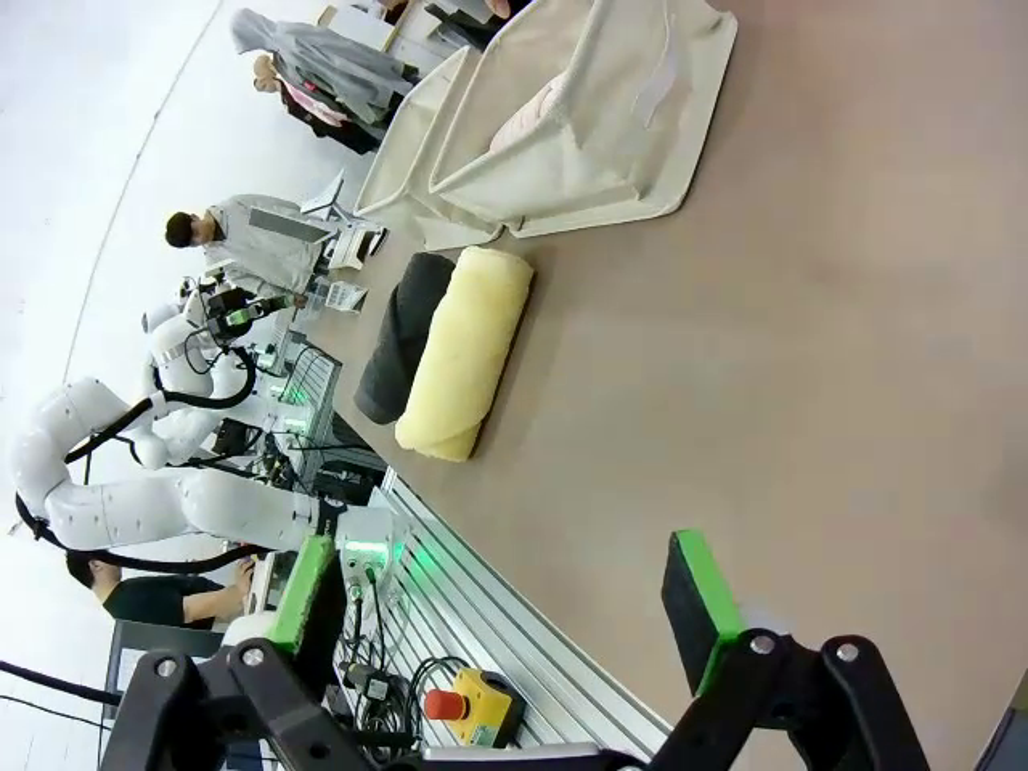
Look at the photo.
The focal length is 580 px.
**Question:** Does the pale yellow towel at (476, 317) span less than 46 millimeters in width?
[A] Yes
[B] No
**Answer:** B

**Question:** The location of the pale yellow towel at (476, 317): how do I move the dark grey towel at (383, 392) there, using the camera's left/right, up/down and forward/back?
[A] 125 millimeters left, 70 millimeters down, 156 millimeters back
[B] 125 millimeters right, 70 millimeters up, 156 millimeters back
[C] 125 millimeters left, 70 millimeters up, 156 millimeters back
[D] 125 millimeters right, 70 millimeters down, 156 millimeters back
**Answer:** B

